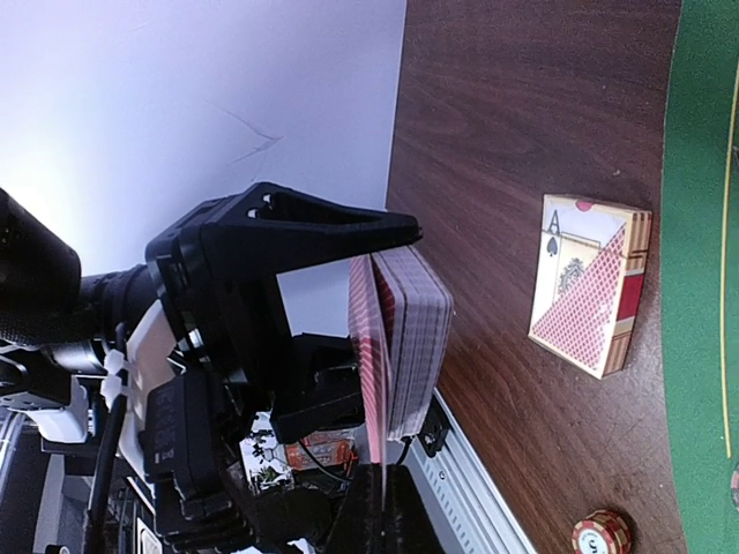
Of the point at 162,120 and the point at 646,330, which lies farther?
the point at 162,120

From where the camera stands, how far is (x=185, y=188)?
0.482 meters

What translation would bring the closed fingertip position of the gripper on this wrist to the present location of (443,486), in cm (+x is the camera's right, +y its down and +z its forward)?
(7.8, 19.0, 31.1)

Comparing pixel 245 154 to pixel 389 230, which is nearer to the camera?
pixel 389 230

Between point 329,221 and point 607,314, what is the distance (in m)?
0.146

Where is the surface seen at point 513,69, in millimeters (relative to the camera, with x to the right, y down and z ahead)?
(101, -150, 247)

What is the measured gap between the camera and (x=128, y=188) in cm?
45.7

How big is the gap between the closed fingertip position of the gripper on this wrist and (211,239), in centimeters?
9.4

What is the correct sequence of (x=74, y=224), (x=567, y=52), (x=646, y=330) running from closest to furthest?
(x=646, y=330) < (x=567, y=52) < (x=74, y=224)

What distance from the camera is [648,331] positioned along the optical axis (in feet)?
0.558

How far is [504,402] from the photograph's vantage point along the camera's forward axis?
0.986 ft

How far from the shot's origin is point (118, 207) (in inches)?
18.30

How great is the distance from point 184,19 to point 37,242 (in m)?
0.393

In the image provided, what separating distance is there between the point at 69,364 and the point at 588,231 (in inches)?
11.17

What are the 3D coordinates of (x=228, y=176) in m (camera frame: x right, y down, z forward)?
(-0.197, -0.132, 0.490)

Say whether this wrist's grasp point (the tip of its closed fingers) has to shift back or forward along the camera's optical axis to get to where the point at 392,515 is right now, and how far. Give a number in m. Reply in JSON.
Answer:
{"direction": "back", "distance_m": 0.023}

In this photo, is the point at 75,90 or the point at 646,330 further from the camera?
the point at 75,90

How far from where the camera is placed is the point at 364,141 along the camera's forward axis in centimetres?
50.5

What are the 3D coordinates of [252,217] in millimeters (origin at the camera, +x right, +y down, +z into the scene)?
(-44, -21, 136)

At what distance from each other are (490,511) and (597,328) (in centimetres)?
24.1

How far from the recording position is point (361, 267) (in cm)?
15.7

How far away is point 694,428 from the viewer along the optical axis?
0.449 feet

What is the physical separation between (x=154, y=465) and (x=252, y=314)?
0.089 metres

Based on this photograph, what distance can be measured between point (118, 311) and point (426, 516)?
0.155 meters

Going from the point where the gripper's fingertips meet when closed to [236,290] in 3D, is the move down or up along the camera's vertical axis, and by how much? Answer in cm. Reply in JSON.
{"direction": "up", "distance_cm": 4.8}

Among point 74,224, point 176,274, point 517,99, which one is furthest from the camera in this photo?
point 74,224

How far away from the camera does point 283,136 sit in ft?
1.578
